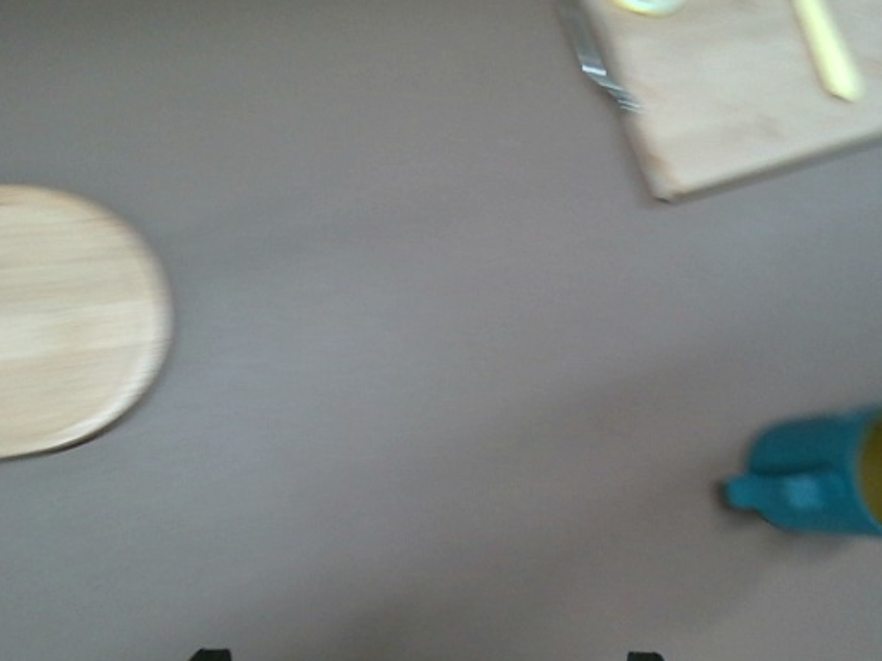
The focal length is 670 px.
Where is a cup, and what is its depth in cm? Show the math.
Location: (815, 482)
Edge pixels: (840, 532), (851, 412)
Apparent span = √((851 - 840)² + (532 - 412)²) = 121 px
Actual span ≈ 7.0 cm
Depth = focal length × actual span / apparent span = 670 × 7.0 / 121 = 38.8 cm
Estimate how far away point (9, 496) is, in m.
0.33
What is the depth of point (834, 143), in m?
0.48
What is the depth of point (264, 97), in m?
0.39
